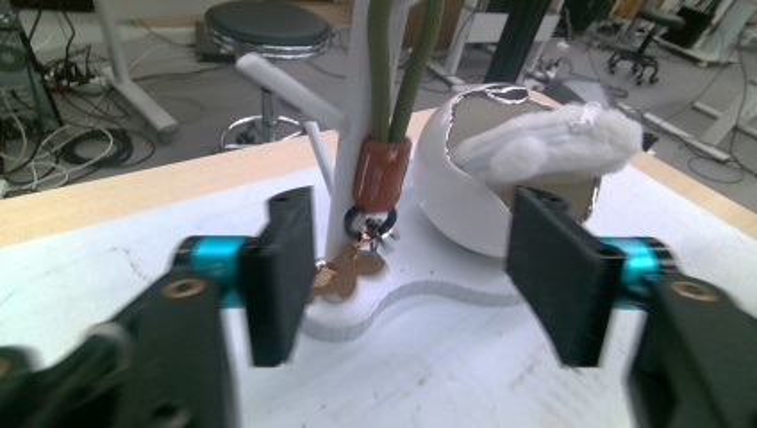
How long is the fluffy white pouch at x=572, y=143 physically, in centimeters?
11.3

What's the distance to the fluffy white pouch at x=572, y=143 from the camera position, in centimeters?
21.5

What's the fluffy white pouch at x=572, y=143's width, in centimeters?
3.9

